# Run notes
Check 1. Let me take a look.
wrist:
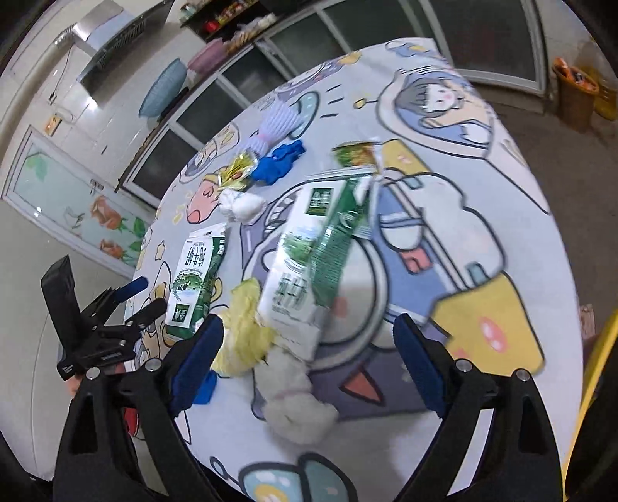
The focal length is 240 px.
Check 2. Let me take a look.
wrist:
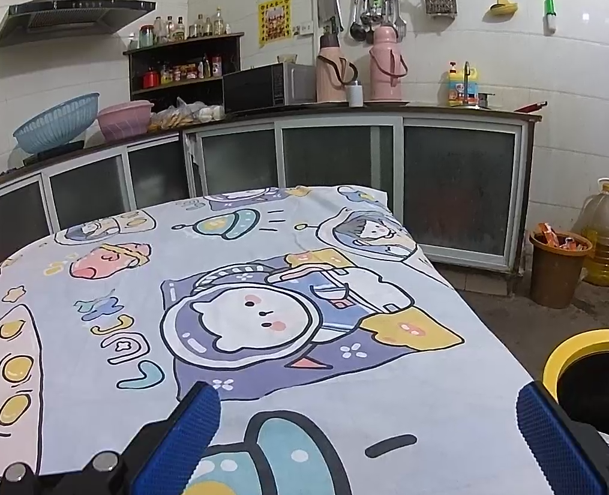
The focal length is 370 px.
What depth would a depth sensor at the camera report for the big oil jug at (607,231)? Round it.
Depth: 126 cm.
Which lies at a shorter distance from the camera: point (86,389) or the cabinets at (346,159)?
That would be point (86,389).
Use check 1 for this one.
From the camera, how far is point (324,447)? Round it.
It's roughly 13 cm from the lens.
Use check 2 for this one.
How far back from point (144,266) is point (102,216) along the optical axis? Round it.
I'd say 115 cm.
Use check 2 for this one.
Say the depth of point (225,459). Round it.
I'd say 19 cm.
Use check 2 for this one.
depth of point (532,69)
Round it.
Estimated at 141 cm.
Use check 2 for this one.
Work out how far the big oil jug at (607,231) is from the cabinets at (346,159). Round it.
About 125 cm, straight-line.
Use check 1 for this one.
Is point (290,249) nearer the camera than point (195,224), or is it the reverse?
Pretty sure it's point (290,249).
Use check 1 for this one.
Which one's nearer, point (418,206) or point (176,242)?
Looks like point (418,206).
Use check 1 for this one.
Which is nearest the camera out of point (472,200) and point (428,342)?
Point (428,342) is the nearer one.
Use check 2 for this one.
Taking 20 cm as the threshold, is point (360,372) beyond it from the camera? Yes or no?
Yes.
